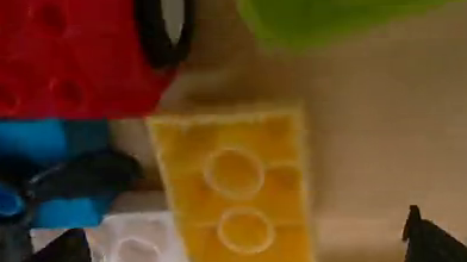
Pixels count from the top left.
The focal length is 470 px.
**Question:** If you slide a sheet of paper down over the printed photo from its top edge, which of the red wheeled vehicle at pixel x=81, y=5 or the white block at pixel x=141, y=249 gets hidden first?
[A] the white block
[B] the red wheeled vehicle
**Answer:** B

**Question:** To get the red wheeled vehicle at pixel x=81, y=5 out of the picture by the shortest sideways route, do I slide it left or right?
[A] right
[B] left
**Answer:** B

**Question:** From which side should air be blown at the red wheeled vehicle at pixel x=81, y=5 to move it toward the photo's middle, left or right?
[A] right
[B] left
**Answer:** B

